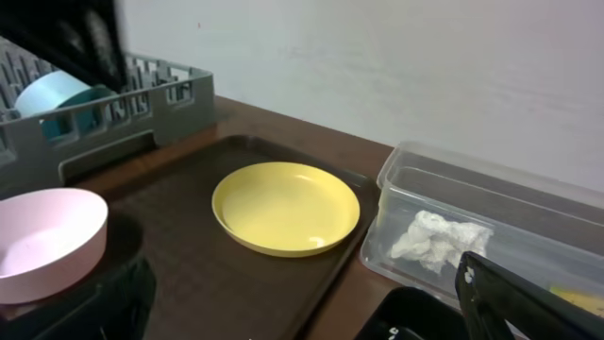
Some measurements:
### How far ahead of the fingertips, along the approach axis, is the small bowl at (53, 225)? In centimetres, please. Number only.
19.1

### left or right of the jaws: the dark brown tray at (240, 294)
left

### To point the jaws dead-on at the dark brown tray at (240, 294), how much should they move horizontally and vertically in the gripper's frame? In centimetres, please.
left 5.6 / down 15.4

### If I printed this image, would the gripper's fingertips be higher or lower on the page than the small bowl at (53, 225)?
Lower

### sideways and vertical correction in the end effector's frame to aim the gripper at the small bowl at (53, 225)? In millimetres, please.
left 259 / down 115

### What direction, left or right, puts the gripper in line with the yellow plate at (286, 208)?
left

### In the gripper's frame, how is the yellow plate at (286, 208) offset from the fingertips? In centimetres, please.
left 1.8 / down 14.2 / forward 27.0

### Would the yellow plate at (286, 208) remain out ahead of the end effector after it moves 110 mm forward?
Yep

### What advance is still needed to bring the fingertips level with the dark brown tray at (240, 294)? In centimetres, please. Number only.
13.9

